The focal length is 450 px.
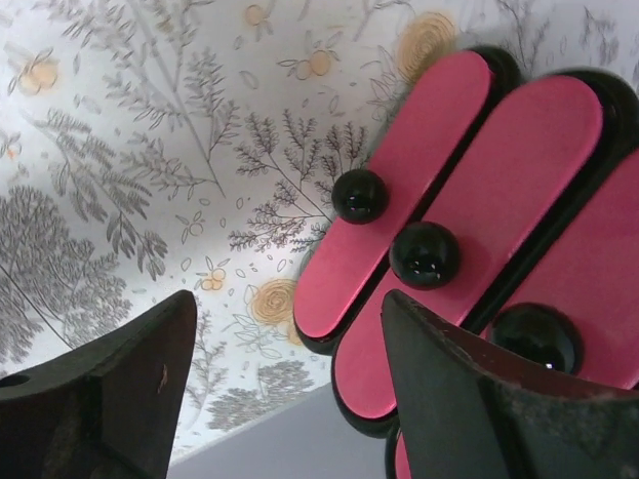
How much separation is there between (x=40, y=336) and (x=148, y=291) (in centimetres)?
6.5

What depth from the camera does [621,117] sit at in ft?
0.55

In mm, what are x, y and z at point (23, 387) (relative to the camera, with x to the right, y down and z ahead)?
(-47, 23, 66)

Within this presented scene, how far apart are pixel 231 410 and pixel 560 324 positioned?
0.884ft

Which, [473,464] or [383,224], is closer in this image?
[473,464]

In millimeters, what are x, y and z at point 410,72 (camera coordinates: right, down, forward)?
(52, -96, 258)

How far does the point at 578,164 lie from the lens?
6.71 inches

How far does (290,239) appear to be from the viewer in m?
0.28

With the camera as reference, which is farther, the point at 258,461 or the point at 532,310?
the point at 258,461

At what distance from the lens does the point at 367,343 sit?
230mm

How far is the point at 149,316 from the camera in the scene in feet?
0.37

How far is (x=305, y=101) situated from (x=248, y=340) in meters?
0.17

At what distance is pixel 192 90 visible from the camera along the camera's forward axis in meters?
0.21

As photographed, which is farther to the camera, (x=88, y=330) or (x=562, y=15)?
(x=562, y=15)

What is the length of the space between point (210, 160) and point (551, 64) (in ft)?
0.76

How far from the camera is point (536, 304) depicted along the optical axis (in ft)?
0.53

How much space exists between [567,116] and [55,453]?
195 millimetres

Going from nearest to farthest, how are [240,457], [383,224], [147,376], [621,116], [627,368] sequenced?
[147,376]
[627,368]
[621,116]
[383,224]
[240,457]

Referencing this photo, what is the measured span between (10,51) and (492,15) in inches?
9.78

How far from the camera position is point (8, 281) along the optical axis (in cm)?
22.0

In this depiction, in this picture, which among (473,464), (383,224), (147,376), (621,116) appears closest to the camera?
(473,464)

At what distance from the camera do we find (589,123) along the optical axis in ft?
0.56

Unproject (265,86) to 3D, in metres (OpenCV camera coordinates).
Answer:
(-0.028, -0.078, 0.226)
